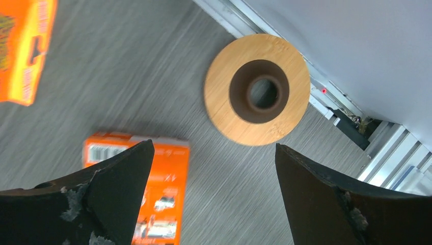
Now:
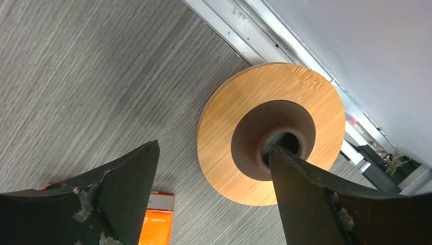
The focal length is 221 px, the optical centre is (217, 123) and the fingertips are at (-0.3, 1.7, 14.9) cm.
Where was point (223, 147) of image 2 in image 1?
[224, 94]
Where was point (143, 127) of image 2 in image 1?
[165, 86]
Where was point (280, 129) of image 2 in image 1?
[262, 77]
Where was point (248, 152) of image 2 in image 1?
[241, 98]
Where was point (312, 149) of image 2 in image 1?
[288, 97]
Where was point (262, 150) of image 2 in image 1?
[251, 95]
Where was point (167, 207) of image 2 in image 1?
[184, 145]
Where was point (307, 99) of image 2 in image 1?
[279, 58]
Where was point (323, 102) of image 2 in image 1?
[291, 61]
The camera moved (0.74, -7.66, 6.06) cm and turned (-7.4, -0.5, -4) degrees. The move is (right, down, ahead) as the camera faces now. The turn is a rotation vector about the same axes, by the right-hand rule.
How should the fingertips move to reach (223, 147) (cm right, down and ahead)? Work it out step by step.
Same point in image 1: (224, 94)
Lens distortion: small
With the camera's turn undone = (224, 94) rotated by (7.4, 0.5, 4) degrees = (229, 65)
Parallax in y = 65 - 147 = -82 px
Pixels from centre = 65 - 123 = -58 px
Depth = (focal length * move down - pixels from centre * move ahead) / parallax = (221 * (-7.66) - (-58) * 6.06) / (-82) = (-1692.86 - (-351.48)) / (-82) = -1341.38 / (-82) = 16.4 cm
Right of the camera = (x - centre x) * depth / focal length = (223 - 217) * 16.4 / 221 = 0.4 cm
Down from the camera = (y - centre y) * depth / focal length = (147 - 123) * 16.4 / 221 = 1.8 cm
From the fingertips = (right, down, depth) - fingertips = (0.4, 1.8, 16.4) - (-0.3, 1.7, 14.9) = (0.7, 0.1, 1.5) cm
Between the fingers? maybe
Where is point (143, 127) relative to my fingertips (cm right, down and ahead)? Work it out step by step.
Same point in image 1: (165, 86)
Lens distortion: small
With the camera's turn undone = (165, 86) rotated by (7.4, 0.5, 4) degrees = (169, 52)
Parallax in y = 52 - 127 = -75 px
Pixels from centre = 52 - 123 = -71 px
Depth = (focal length * move down - pixels from centre * move ahead) / parallax = (221 * (-7.66) - (-71) * 6.06) / (-75) = (-1692.86 - (-430.26)) / (-75) = -1262.6 / (-75) = 16.8 cm
Right of the camera = (x - centre x) * depth / focal length = (143 - 217) * 16.8 / 221 = -5.6 cm
Down from the camera = (y - centre y) * depth / focal length = (127 - 123) * 16.8 / 221 = 0.3 cm
From the fingertips = (right, down, depth) - fingertips = (-5.6, 0.3, 16.8) - (-0.3, 1.7, 14.9) = (-5.3, -1.4, 1.9) cm
Between the fingers? no
